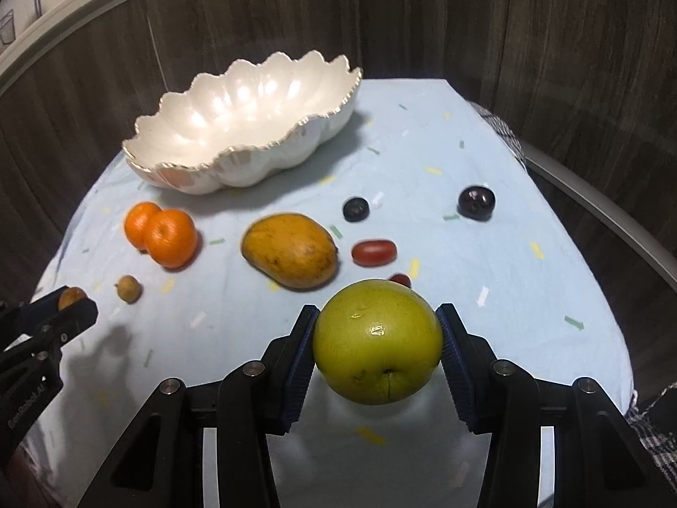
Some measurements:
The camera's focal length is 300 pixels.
Input: If the gripper ignored the item closer to the image's top edge, which of the green apple or the small dark round fruit seen at (x=475, y=200) would it pick?
Output: The green apple.
Input: Is it true that the small dark round fruit seen at (x=475, y=200) is anywhere but the left half of the image?
Output: Yes.
Input: Does the green apple miss out on being the more distant of it and the small dark round fruit seen at (x=475, y=200) from the lens?
Output: Yes.
Input: To tow the small dark round fruit seen at (x=475, y=200) further from the centre of the photo, which side of it should the rope be tied to, right or left?
Output: Right.
